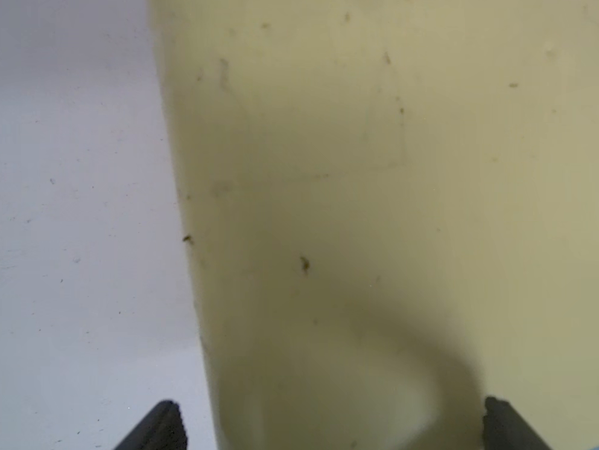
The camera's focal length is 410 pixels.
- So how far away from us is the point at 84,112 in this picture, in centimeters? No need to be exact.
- That's 31 cm.
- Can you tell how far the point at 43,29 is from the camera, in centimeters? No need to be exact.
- That's 31 cm.
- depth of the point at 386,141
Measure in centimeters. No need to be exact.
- It's roughly 10 cm from the lens.
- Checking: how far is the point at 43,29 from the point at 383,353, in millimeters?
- Best guess: 334 mm.
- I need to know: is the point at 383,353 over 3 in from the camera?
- yes
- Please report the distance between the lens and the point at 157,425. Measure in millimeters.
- Somewhere near 86 mm.
